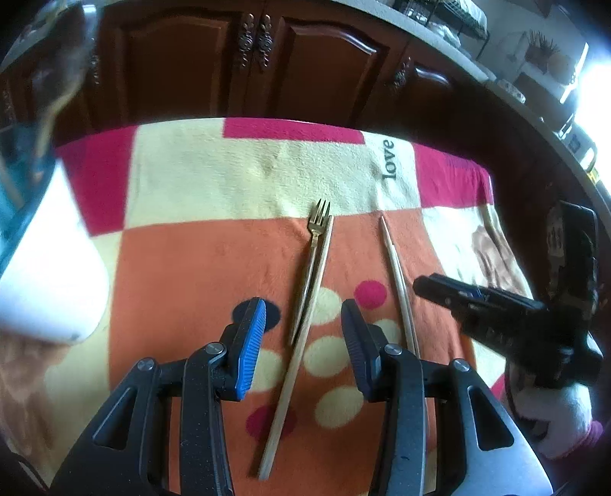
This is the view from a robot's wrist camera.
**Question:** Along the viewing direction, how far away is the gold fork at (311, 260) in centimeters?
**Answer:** 20.6

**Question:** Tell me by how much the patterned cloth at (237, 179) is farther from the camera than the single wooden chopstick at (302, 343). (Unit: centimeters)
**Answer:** 4.9

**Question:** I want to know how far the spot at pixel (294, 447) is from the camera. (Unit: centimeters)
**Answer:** 12.2

